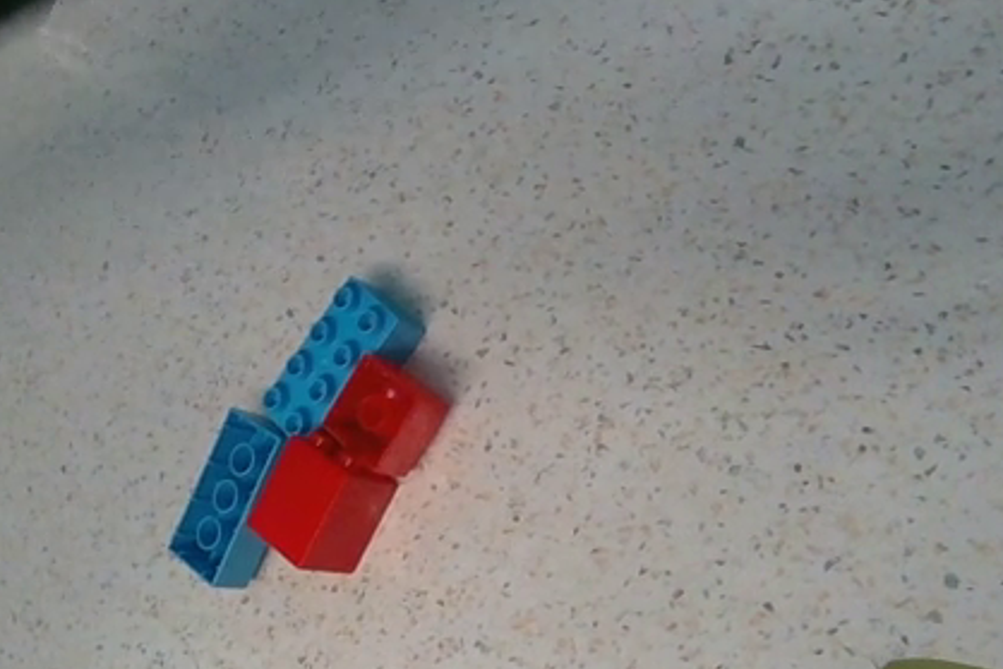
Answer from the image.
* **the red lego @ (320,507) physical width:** 44 mm
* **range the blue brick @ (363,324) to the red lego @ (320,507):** 69 mm
